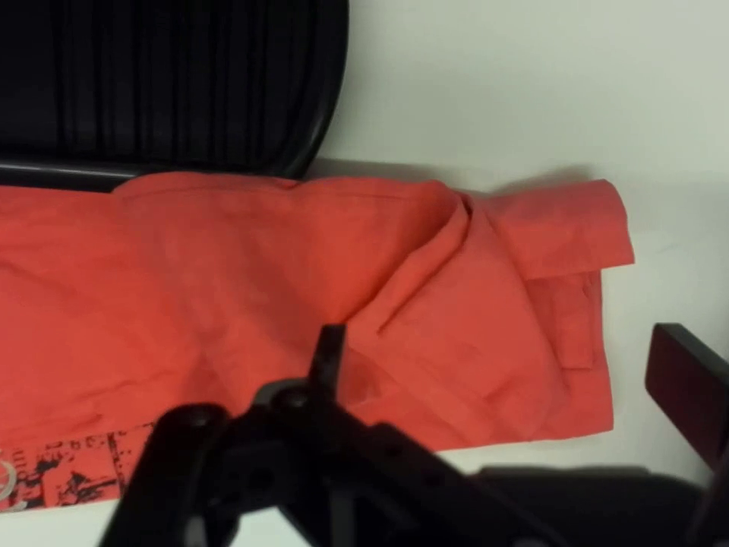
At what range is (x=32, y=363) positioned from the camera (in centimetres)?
28.2

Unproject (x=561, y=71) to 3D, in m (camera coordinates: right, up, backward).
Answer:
(0.099, 0.101, -0.275)

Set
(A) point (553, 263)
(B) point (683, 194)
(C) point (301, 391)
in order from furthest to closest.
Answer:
(B) point (683, 194) → (A) point (553, 263) → (C) point (301, 391)

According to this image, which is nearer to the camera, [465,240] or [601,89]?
[465,240]

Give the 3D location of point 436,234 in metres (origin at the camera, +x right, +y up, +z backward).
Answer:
(0.033, 0.018, -0.257)

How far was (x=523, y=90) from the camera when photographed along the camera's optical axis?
27.7 centimetres

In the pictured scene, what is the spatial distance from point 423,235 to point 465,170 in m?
0.04

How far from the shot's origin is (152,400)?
29.3 cm

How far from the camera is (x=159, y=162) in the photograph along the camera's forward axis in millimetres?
262

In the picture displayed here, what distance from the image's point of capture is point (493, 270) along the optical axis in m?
0.26

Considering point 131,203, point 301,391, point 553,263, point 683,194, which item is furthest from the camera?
point 683,194

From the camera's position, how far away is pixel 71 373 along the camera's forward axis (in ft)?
0.93

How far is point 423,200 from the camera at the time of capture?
0.871 ft

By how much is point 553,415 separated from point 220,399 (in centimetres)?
17.5

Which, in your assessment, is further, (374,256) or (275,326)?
(374,256)

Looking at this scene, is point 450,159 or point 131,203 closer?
point 131,203

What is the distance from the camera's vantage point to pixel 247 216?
0.24 metres

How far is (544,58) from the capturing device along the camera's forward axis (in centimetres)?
27.4

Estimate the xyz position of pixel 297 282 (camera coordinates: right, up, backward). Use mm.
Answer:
(-31, -4, -261)

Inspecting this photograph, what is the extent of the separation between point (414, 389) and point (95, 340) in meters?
0.16

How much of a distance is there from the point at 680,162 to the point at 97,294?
30.5 cm

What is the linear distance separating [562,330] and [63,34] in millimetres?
280

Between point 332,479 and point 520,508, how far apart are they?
0.109 feet
